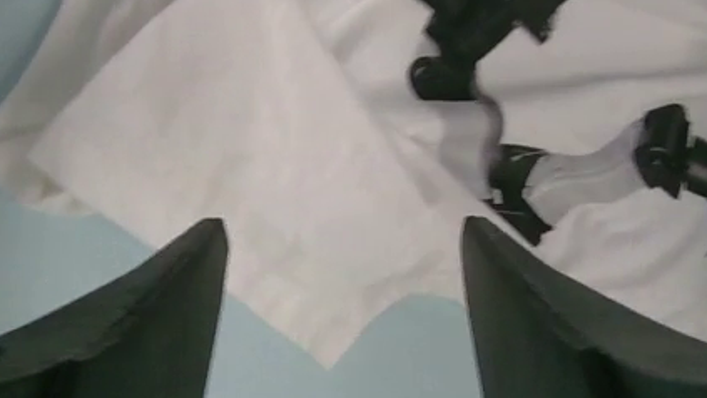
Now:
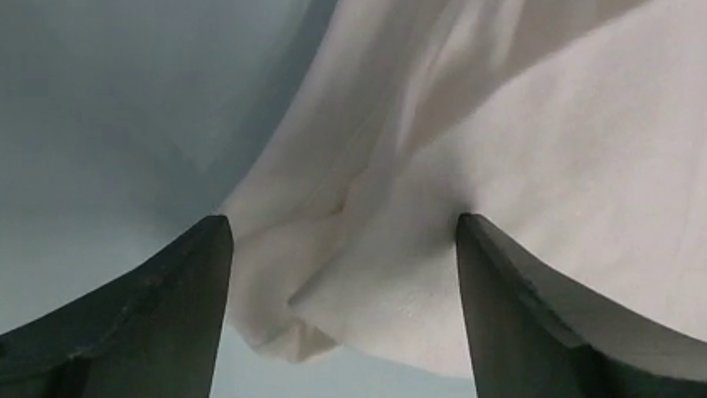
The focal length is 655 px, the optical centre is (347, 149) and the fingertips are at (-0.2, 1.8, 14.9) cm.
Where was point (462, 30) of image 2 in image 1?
[122, 12]
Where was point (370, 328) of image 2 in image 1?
[76, 177]
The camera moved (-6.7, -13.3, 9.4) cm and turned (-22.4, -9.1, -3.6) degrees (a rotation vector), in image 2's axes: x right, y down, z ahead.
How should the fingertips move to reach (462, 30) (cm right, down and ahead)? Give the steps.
Same point in image 1: (122, 12)
Lens distortion: small
Corrected for the turn = (122, 12) rotated by (22.4, 9.1, 3.6) degrees = (223, -296)
Shift in y = -296 - 30 = -326 px
Pixels from centre = -296 - 149 = -445 px
Depth = (focal length × move down - pixels from centre × move ahead) / shift = (655 × (-13.3) - (-445) × 9.4) / (-326) = (-8711.5 - (-4183)) / (-326) = -4528.5 / (-326) = 13.9 cm
Right of the camera = (x - centre x) × depth / focal length = (462 - 347) × 13.9 / 655 = 2.4 cm
Down from the camera = (y - centre y) × depth / focal length = (30 - 149) × 13.9 / 655 = -2.5 cm
From the fingertips = (right, down, depth) - fingertips = (2.4, -2.5, 13.9) - (-0.2, 1.8, 14.9) = (2.6, -4.3, -1.0) cm
Is that point where the fingertips would close? no
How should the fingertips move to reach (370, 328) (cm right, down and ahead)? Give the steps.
Same point in image 1: (76, 177)
Lens distortion: small
Corrected for the turn = (76, 177) rotated by (22.4, 9.1, 3.6) degrees = (186, -98)
Shift in y = -98 - 328 = -426 px
Pixels from centre = -98 - 149 = -247 px
Depth = (focal length × move down - pixels from centre × move ahead) / shift = (655 × (-13.3) - (-247) × 9.4) / (-426) = (-8711.5 - (-2321.8)) / (-426) = -6389.7 / (-426) = 15.0 cm
Right of the camera = (x - centre x) × depth / focal length = (370 - 347) × 15.0 / 655 = 0.5 cm
Down from the camera = (y - centre y) × depth / focal length = (328 - 149) × 15.0 / 655 = 4.1 cm
From the fingertips = (right, down, depth) - fingertips = (0.5, 4.1, 15.0) - (-0.2, 1.8, 14.9) = (0.7, 2.3, 0.1) cm
Is that point where the fingertips would close? maybe
